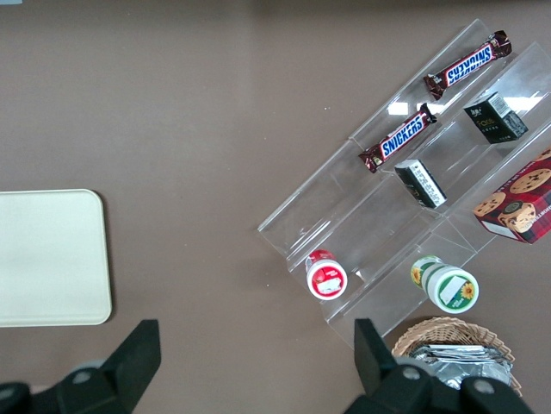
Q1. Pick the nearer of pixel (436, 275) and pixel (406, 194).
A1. pixel (436, 275)

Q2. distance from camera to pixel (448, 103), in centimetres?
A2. about 58.1 cm

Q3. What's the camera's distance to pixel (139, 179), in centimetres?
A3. about 62.2 cm

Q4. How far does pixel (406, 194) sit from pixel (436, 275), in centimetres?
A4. about 24.8 cm

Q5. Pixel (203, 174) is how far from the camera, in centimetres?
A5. about 61.8 cm

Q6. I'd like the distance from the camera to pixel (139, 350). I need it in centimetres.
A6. about 12.2 cm

